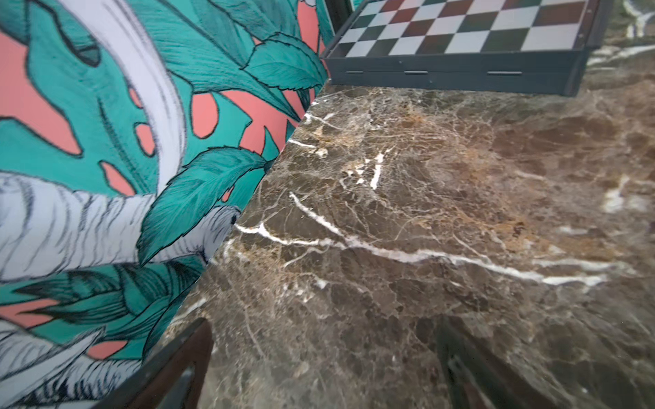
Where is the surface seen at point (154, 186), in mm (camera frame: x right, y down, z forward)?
(-185, -18, 241)

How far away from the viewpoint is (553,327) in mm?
127

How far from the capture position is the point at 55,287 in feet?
0.643

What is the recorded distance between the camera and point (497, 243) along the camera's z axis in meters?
0.155

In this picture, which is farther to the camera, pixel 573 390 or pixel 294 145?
pixel 294 145

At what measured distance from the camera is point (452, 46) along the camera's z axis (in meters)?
0.210

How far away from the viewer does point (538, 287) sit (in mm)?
137

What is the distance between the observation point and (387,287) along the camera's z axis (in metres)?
0.167

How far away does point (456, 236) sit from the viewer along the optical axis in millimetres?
166

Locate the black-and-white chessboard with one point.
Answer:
(460, 27)

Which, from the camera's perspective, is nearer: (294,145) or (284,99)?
(294,145)

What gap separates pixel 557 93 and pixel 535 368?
19.1cm

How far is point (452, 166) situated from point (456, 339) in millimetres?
143

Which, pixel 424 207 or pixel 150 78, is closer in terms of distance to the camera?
pixel 424 207

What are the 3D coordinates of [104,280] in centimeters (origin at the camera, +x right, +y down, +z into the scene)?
(-22.0, 7.0, 22.3)

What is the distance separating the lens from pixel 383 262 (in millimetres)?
177

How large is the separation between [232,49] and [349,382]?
0.338m

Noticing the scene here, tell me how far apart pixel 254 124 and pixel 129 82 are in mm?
142
